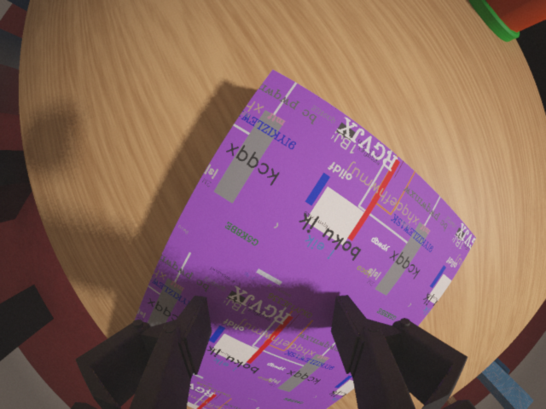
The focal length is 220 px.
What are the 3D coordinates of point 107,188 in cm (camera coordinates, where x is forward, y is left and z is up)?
(12.4, 11.4, 1.1)

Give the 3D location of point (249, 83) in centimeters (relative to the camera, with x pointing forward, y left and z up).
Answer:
(11.6, 1.4, 7.0)

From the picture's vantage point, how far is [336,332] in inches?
3.76

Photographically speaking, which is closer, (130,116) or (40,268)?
(130,116)

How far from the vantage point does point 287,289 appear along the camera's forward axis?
4.16 inches

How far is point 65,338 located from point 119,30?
2336 millimetres

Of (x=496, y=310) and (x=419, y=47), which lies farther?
(x=496, y=310)

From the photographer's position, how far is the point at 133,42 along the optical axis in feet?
0.358

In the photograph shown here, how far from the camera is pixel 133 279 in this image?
133mm

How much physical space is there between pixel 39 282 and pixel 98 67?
2074 millimetres

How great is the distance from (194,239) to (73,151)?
131mm

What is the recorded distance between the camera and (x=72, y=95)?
0.113m

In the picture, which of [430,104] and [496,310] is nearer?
[430,104]

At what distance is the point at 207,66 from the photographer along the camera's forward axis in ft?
0.375

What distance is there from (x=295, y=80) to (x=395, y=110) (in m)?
0.066

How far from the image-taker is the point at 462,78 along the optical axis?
11.3 cm

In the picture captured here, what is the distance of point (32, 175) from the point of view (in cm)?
12.1
